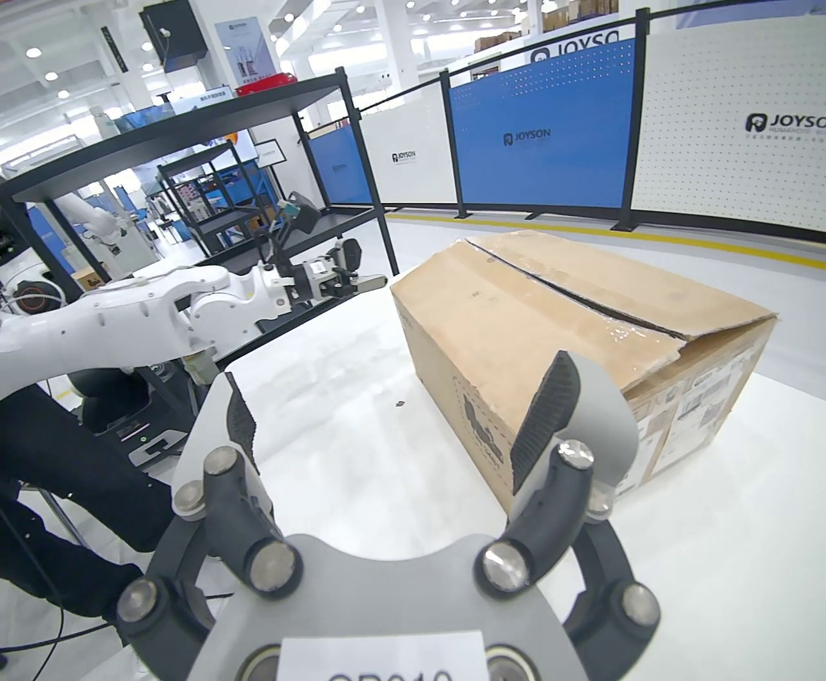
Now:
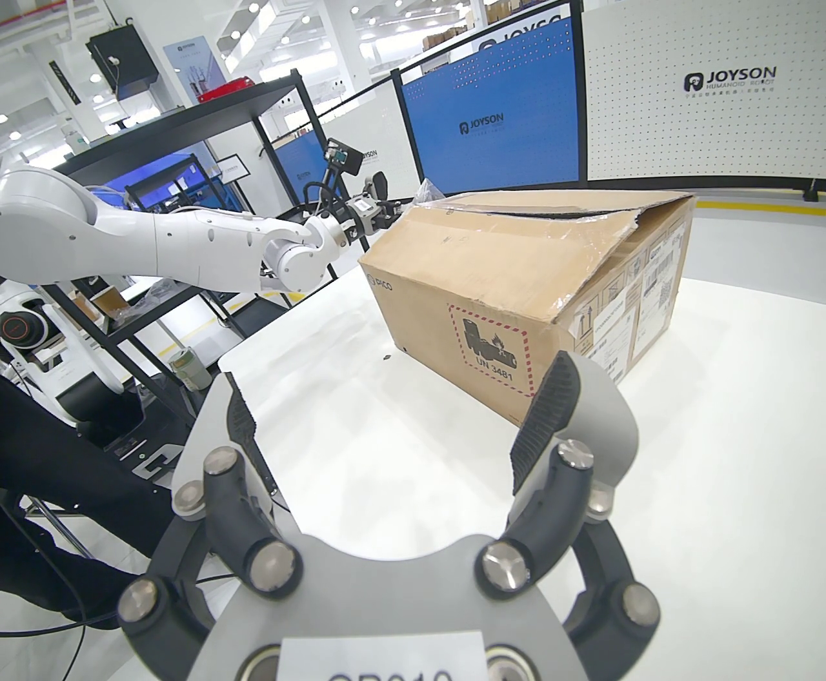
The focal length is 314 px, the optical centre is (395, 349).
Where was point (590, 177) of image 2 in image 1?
[633, 206]
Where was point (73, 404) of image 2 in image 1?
[82, 380]
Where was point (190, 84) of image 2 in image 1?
[238, 64]
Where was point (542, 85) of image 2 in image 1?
[595, 105]
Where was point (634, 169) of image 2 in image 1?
[680, 204]
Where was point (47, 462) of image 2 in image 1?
[44, 451]
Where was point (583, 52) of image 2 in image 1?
[644, 76]
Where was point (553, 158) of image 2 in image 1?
[596, 182]
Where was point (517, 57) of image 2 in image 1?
[573, 73]
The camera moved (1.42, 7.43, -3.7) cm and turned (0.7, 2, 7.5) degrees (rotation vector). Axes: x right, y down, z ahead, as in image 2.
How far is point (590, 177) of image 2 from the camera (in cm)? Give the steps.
Same point in image 1: (633, 206)
Lens distortion: too large to triangulate
Depth ≈ 198.8 cm
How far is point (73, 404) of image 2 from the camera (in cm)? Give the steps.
Same point in image 1: (82, 380)
Lens distortion: small
With the camera's turn undone = (82, 380) rotated by (-0.7, -2, -7.5) degrees = (66, 428)
Shift in y = 428 - 404 = 24 px
Pixels from centre = 428 - 349 = 79 px
Depth = (focal length × move down - pixels from centre × move ahead) / shift = (314 × 7.43 - 79 × (-3.7)) / 24 = (2333.02 - (-292.3)) / 24 = 2625.32 / 24 = 109.4 cm
